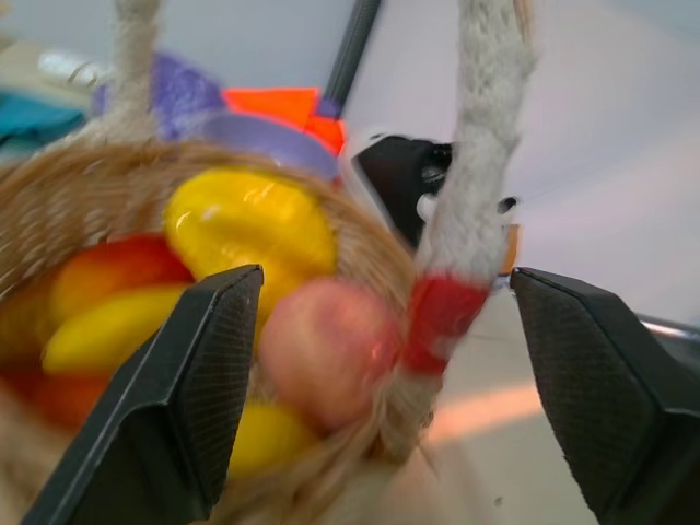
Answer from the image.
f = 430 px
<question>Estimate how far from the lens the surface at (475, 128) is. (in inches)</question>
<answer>4.1</answer>
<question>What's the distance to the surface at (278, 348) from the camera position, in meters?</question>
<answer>0.189</answer>
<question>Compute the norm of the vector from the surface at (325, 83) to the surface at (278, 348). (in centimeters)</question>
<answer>75.2</answer>
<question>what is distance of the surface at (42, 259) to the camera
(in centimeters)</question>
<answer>21.3</answer>
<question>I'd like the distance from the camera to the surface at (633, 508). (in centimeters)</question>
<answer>6.3</answer>
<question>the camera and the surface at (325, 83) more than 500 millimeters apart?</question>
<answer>yes</answer>
